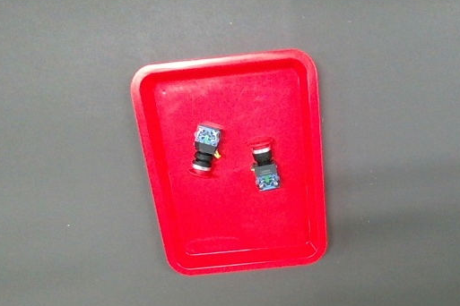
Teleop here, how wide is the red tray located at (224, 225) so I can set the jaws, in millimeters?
266 mm.
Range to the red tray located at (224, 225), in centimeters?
58.5 cm.
